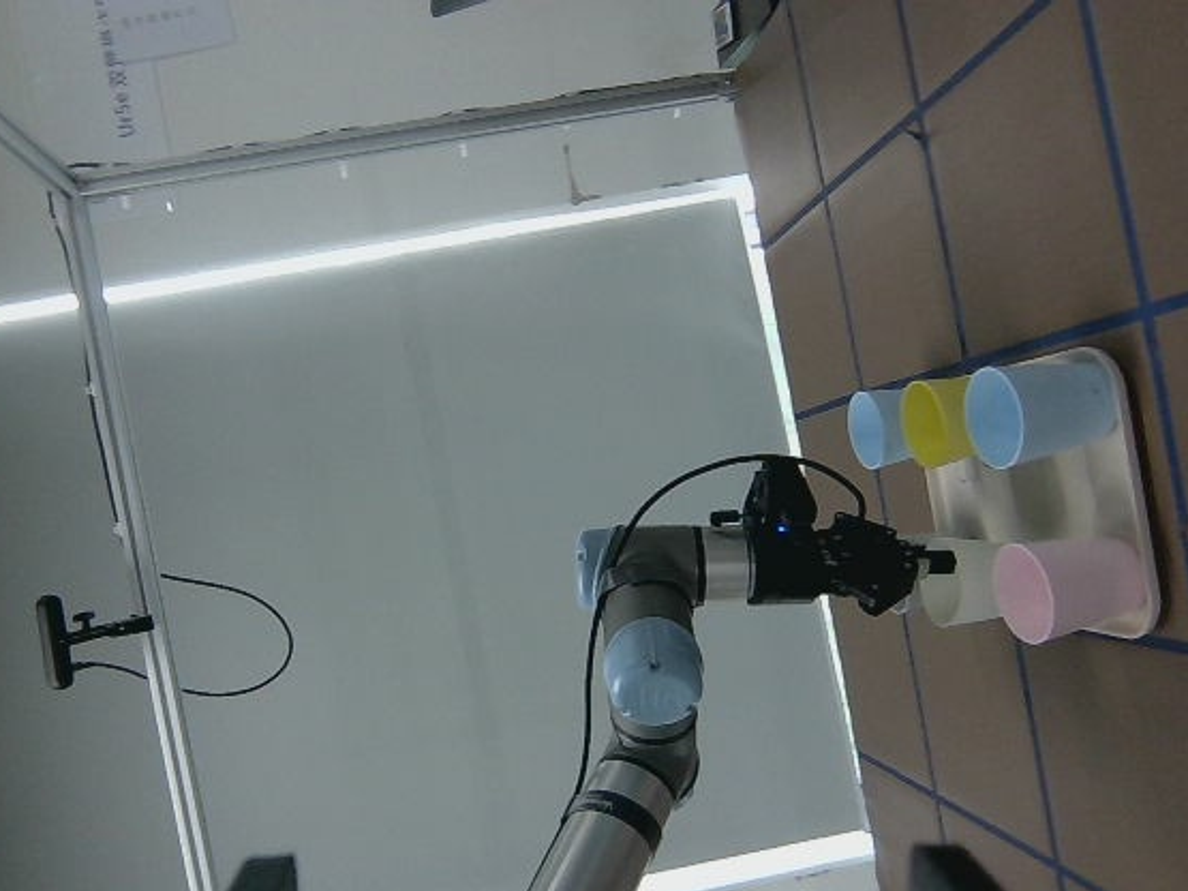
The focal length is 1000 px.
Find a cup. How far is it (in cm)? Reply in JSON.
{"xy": [1060, 587], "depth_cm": 70.9}
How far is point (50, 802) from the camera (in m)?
2.49
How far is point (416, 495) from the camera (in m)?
2.54
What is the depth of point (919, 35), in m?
0.89
